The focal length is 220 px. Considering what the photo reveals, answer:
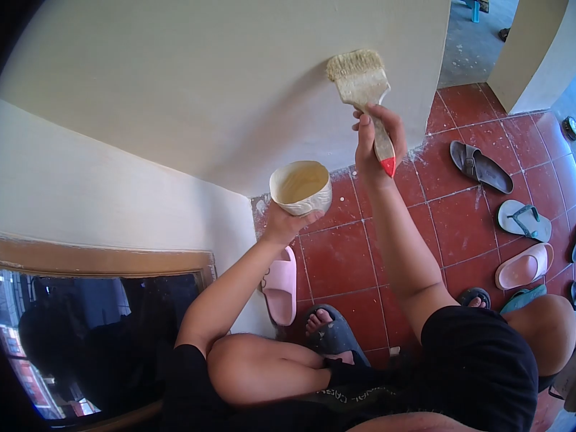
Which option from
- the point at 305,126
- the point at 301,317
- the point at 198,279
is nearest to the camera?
the point at 305,126

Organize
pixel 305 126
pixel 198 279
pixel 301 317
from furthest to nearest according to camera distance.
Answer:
pixel 301 317, pixel 198 279, pixel 305 126

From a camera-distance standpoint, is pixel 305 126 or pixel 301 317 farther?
pixel 301 317

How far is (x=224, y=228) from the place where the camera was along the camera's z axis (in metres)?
0.593

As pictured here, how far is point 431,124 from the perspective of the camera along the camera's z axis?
546 millimetres

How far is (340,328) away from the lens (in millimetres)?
548

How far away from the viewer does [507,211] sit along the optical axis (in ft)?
1.303

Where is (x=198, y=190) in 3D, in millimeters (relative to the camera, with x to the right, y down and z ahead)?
(-224, -62, 514)

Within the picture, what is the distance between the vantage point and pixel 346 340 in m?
0.532

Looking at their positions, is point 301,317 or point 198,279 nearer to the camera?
point 198,279

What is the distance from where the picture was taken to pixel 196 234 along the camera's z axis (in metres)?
0.486

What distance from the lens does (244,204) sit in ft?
2.314

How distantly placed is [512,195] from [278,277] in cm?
76.3

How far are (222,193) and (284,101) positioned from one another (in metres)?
0.361

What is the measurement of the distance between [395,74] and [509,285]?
0.646 meters

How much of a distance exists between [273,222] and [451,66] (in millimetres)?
872

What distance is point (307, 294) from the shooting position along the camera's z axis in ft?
2.113

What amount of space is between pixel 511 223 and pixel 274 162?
706 mm

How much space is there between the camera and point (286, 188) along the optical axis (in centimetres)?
41.1

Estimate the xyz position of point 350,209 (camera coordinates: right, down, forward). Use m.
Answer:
(0.179, -0.019, 0.622)

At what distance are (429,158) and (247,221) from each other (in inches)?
23.58

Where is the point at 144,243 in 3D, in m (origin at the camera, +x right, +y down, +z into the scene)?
(-0.260, 0.050, 0.335)
